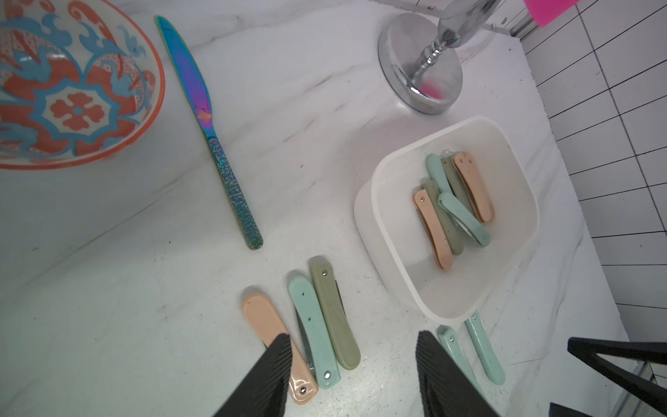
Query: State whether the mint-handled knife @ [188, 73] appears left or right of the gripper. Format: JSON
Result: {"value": "left"}
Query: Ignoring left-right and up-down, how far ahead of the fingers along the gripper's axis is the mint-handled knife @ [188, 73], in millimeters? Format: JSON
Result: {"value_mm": 185}
